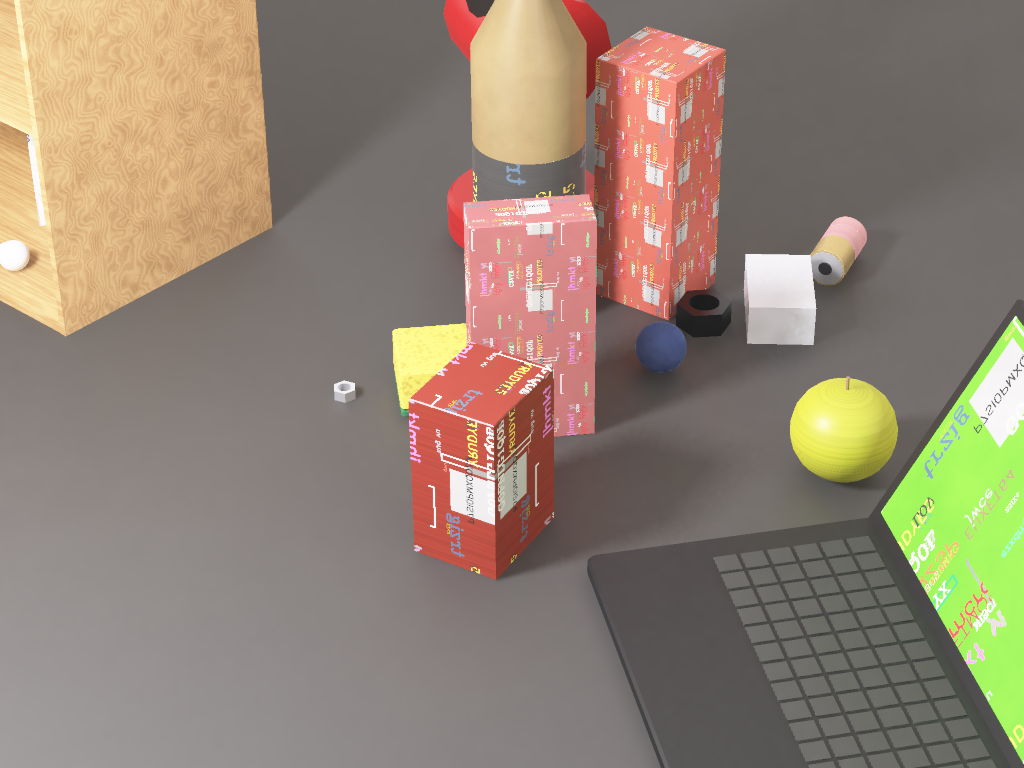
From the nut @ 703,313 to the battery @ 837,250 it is fourteen centimetres.
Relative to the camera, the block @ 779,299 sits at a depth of one hundred eighty-one centimetres.
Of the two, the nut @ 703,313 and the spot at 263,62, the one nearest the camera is the nut @ 703,313.
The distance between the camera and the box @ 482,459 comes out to one hundred fifty-two centimetres.
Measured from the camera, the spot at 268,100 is two hundred eighteen centimetres away.
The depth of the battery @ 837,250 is one hundred eighty-seven centimetres.
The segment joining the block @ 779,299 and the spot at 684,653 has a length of forty-one centimetres.
